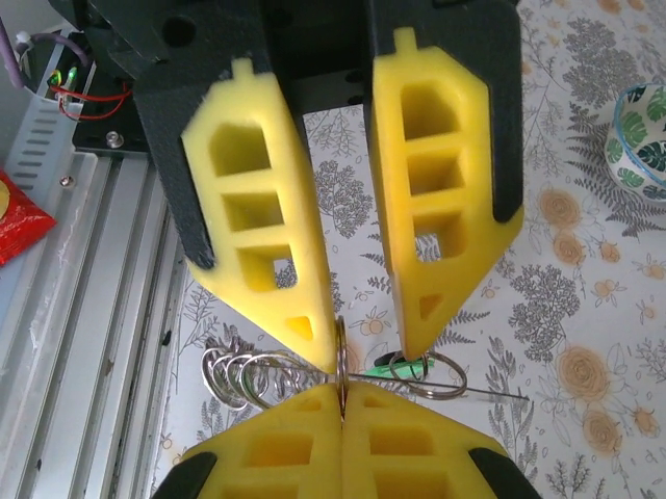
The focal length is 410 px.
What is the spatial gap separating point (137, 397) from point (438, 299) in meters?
0.26

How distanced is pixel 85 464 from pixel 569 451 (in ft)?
1.07

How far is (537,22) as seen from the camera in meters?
0.47

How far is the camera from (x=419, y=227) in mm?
85

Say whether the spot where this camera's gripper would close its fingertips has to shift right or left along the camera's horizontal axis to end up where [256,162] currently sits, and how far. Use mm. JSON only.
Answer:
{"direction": "left", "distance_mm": 18}

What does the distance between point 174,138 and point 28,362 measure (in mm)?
281

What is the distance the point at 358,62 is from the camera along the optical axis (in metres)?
0.10

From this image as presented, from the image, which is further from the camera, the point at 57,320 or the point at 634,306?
the point at 634,306

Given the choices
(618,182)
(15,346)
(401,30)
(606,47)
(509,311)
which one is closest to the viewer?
(401,30)

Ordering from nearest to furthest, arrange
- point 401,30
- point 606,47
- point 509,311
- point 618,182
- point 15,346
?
point 401,30 → point 15,346 → point 509,311 → point 618,182 → point 606,47

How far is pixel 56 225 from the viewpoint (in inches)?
12.17

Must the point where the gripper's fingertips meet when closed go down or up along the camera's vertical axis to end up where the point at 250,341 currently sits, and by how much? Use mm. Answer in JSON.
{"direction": "down", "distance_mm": 31}

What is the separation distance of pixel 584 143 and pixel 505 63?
0.41m

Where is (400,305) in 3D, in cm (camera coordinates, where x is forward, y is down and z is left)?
(8.6, 1.2, -1.3)

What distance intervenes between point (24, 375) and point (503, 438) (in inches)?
13.02

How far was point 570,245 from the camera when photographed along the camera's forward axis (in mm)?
357

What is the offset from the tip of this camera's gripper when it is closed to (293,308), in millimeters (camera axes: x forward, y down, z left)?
(-10, -24, 10)

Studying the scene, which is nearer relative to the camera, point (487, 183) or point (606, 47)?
point (487, 183)

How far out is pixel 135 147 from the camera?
335 millimetres

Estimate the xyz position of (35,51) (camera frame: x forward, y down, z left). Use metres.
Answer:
(0.372, -0.183, 0.278)

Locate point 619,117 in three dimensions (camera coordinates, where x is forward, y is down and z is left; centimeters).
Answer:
(36.8, -12.0, -26.0)

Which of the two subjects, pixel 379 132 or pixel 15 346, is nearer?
pixel 379 132

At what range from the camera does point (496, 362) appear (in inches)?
12.13

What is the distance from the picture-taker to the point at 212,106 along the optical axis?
0.242ft

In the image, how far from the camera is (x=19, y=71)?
0.34m

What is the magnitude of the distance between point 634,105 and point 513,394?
297 mm

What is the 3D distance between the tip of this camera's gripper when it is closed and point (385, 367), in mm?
209
